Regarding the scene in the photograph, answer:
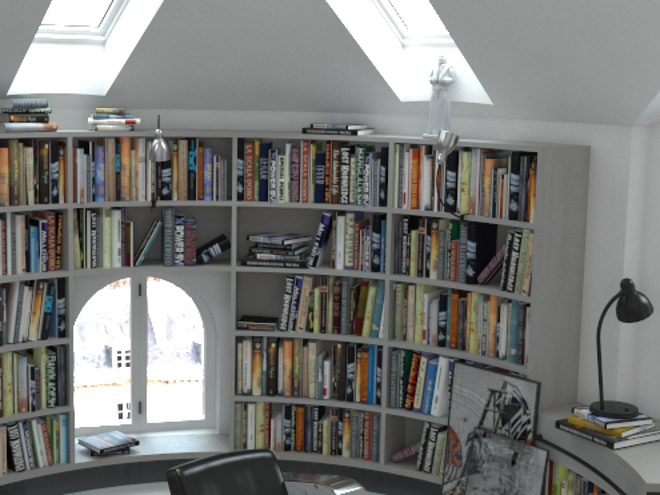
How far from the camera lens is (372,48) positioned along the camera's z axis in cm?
640

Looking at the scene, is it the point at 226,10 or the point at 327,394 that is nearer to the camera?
the point at 226,10

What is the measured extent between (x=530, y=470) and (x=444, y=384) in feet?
2.51

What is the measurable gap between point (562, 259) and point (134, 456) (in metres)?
2.71

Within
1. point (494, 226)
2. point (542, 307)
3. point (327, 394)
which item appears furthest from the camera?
point (327, 394)

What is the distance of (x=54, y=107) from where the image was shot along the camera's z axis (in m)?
6.70

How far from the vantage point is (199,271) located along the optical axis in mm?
7158

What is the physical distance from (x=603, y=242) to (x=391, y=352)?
1.39 m

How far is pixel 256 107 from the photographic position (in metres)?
7.00

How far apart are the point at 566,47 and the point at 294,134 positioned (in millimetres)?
1825

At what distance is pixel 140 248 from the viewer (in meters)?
6.76

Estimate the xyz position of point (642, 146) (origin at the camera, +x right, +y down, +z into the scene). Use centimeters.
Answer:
(156, -51, 595)

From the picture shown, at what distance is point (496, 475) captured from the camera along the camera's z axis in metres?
6.19

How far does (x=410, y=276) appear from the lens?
6.62 m

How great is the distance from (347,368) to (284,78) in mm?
1710

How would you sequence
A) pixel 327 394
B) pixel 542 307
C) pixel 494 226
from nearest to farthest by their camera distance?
pixel 542 307, pixel 494 226, pixel 327 394

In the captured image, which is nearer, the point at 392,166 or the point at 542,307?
the point at 542,307

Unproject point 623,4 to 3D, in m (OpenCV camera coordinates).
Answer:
(1.19, -0.98, 4.80)

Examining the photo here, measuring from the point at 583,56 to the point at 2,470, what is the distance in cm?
377

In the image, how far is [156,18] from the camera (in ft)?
20.1

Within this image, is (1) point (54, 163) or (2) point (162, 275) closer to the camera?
(1) point (54, 163)

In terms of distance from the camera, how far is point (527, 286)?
6.11 metres

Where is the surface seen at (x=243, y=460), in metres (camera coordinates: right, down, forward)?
(-0.39, 0.95, 5.25)
